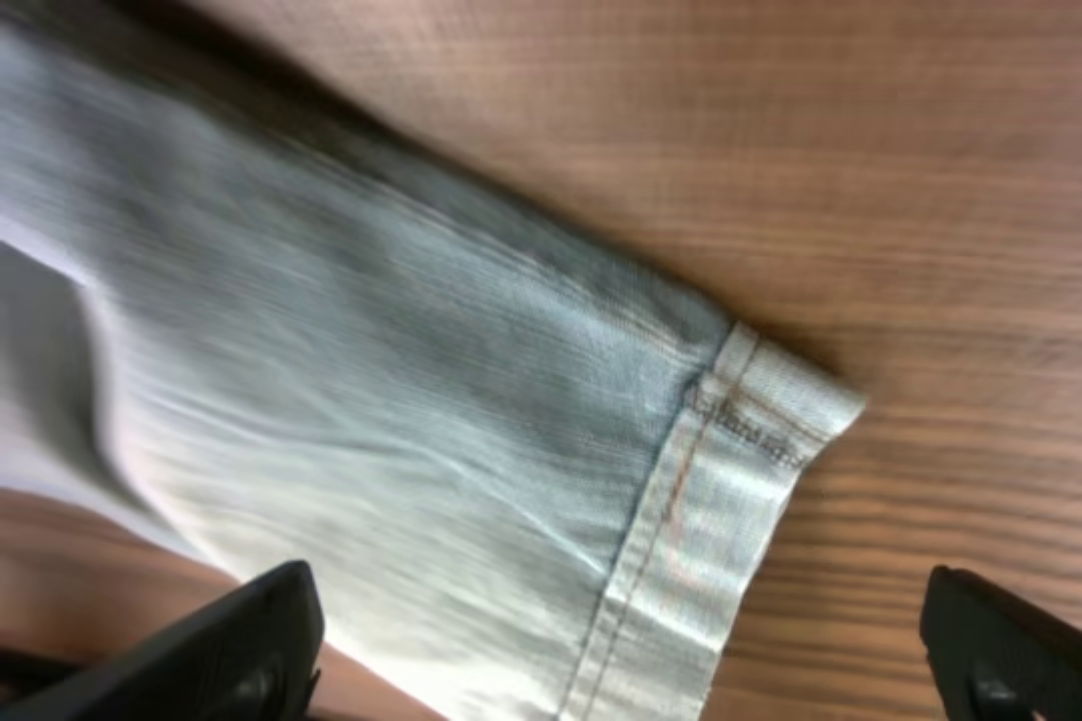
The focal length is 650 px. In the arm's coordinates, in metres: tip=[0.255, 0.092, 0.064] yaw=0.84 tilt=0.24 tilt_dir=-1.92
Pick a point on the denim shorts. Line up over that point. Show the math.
Denim shorts: at (527, 377)
Where the gripper would land: (700, 367)
Gap right in the picture ≈ -0.043 m
Gap up in the picture ≈ -0.009 m
Picture right, in the arm's axes = (cos(yaw), sin(yaw)) = (cos(0.84), sin(0.84)) = (0.667, 0.745)
Picture up, in the arm's axes = (-sin(yaw), cos(yaw)) = (-0.745, 0.667)
Move = gap right × picture right + gap up × picture up = -0.043 × (0.667, 0.745) + (-0.009) × (-0.745, 0.667) = (-0.022, -0.038) m
Target = tip + move = (0.255, 0.092) + (-0.022, -0.038) = (0.233, 0.054) m
Length of the move = √((-0.022)² + (-0.038)²) = 0.044 m
Lined up before moving (within 0.02 m)? 0.044 ≥ 0.02, so no
